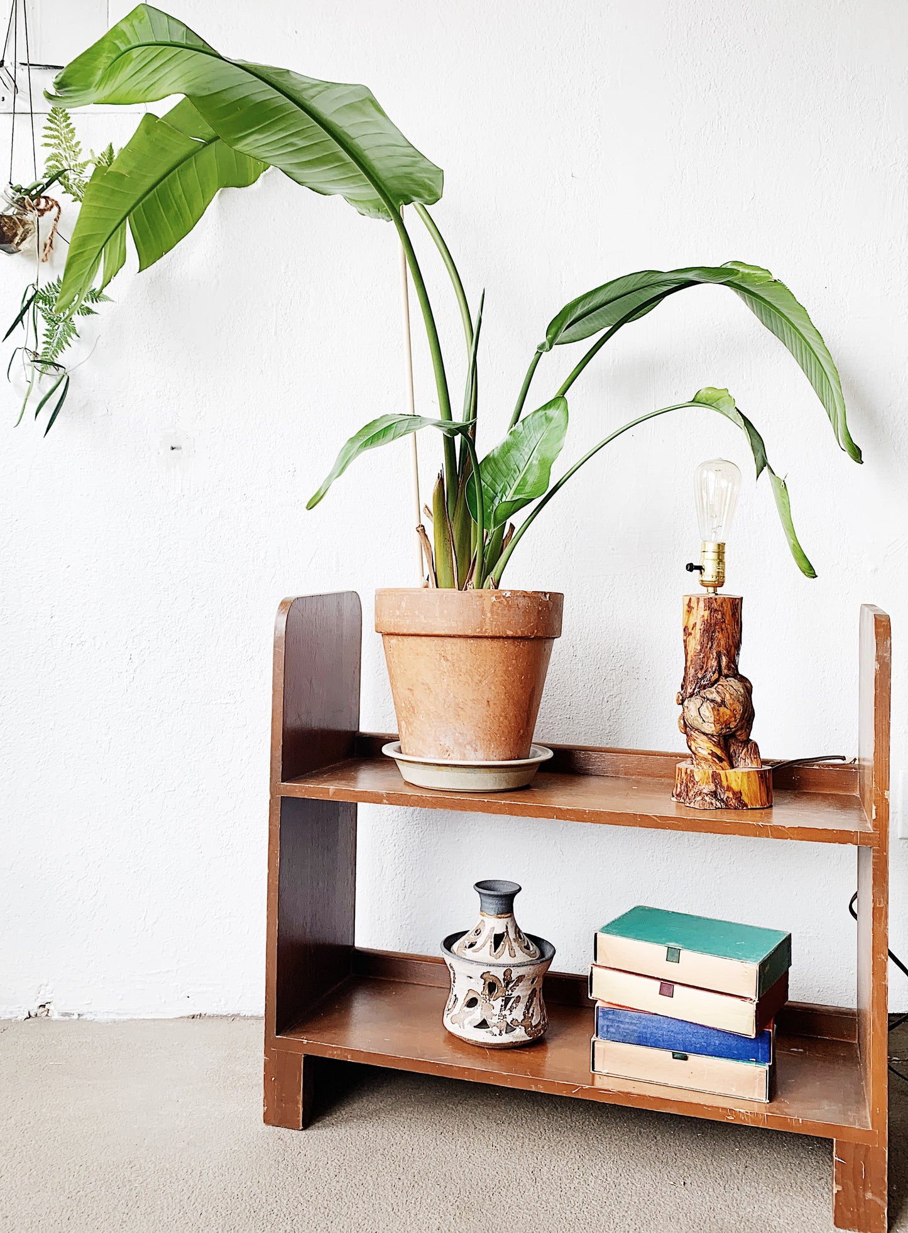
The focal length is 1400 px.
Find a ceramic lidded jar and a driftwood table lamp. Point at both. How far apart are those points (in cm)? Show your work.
Ceramic lidded jar: at (496, 974), depth: about 185.3 cm
Driftwood table lamp: at (717, 668), depth: about 180.5 cm
Gap across the image: about 49.4 cm
Depth gap = 185.3 - 180.5 = 4.8 cm
Distance = sqrt(gap across the image^2 + depth gap^2) = sqrt(49.4^2 + 4.8^2) = 49.6 cm
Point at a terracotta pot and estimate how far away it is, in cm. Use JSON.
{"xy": [467, 667], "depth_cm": 181.4}
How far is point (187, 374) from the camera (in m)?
2.258
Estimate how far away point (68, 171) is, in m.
2.201
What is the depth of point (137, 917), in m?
2.278
